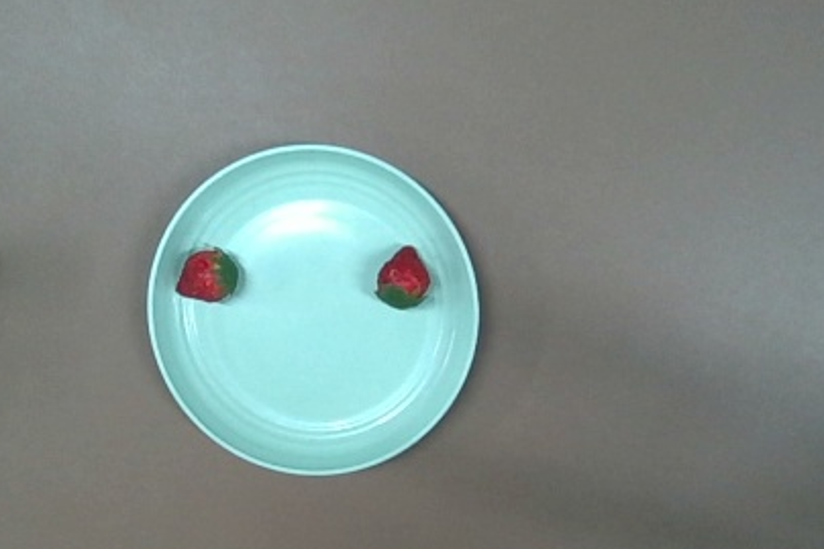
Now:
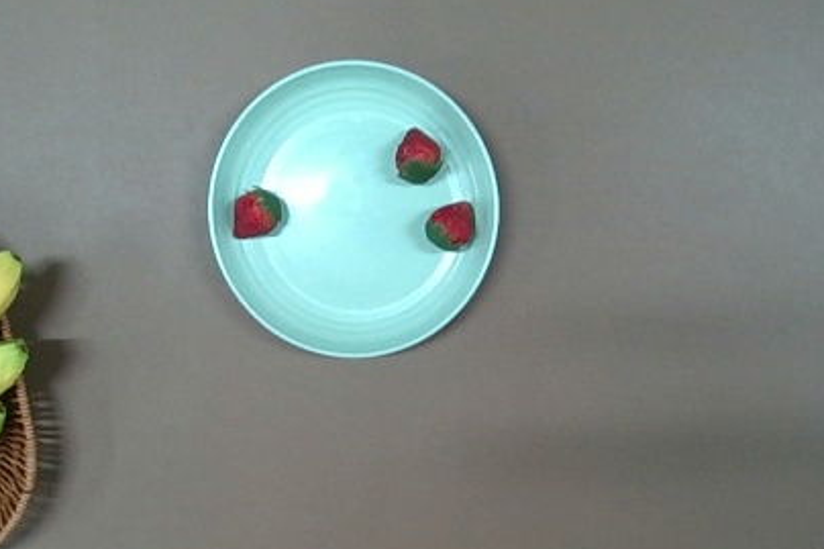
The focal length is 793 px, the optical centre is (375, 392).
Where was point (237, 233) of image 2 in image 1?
[180, 289]
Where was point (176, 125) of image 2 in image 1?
[152, 144]
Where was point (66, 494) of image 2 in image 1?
out of view
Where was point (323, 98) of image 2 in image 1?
[323, 178]
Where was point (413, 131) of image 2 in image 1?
[406, 250]
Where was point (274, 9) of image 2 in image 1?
[303, 59]
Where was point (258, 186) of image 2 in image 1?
[220, 248]
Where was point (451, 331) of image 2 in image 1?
[377, 465]
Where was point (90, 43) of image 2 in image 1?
[84, 18]
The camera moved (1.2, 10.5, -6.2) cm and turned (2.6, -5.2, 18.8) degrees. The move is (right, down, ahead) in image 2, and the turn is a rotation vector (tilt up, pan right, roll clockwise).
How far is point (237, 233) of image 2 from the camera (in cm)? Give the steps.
In image 1: (180, 289)
Lens distortion: small
With the camera's turn undone = (180, 289) rotated by (-2.6, 5.2, -18.8) degrees = (238, 382)
Disparity in y = 382 − 233 = 149 px
Pixels from centre = 382 − 392 = -10 px
Depth = (focal length × move down − pixels from centre × move ahead) / disparity = (793 × 10.5 − (-10) × (-6.2)) / 149 = (8326.5 − 62) / 149 = 8264.5 / 149 = 55.5 cm
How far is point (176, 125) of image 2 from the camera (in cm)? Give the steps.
In image 1: (152, 144)
Lens distortion: small
With the camera's turn undone = (152, 144) rotated by (-2.6, 5.2, -18.8) degrees = (169, 258)
Disparity in y = 258 − 125 = 133 px
Pixels from centre = 258 − 392 = -134 px
Depth = (focal length × move down − pixels from centre × move ahead) / disparity = (793 × 10.5 − (-134) × (-6.2)) / 133 = (8326.5 − 830.8) / 133 = 7495.7 / 133 = 56.4 cm
